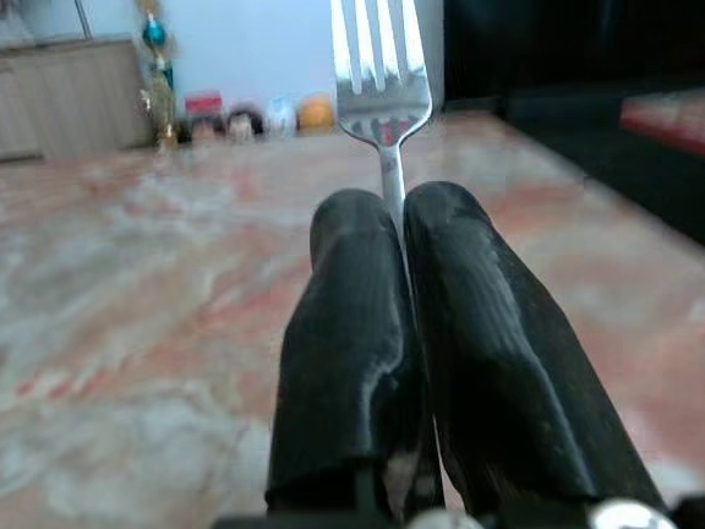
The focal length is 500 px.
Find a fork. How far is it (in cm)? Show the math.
Pixel: (386, 107)
Opposite edges: (338, 111), (432, 104)
Apparent size = sqrt((432 - 338)^2 + (111 - 104)^2) = 94 px
Physical size ≈ 2.4 cm
Distance = focal length * physical size / apparent size = 500 * 2.4 / 94 = 12.8 cm
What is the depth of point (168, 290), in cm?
38.4
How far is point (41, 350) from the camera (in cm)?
32.5
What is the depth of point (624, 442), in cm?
6.3
